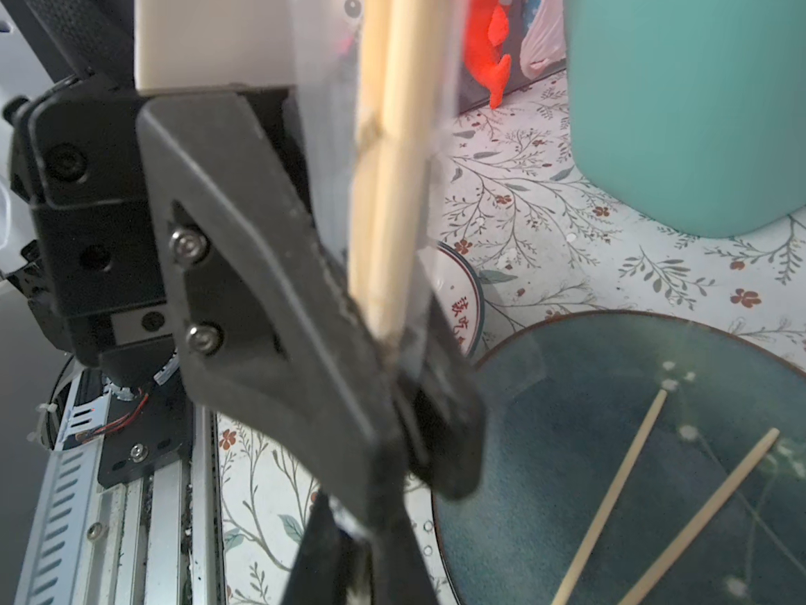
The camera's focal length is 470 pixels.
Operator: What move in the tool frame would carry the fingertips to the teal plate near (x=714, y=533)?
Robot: right 17.0 cm / down 12.7 cm / forward 8.2 cm
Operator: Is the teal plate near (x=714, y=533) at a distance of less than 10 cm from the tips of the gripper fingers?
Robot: no
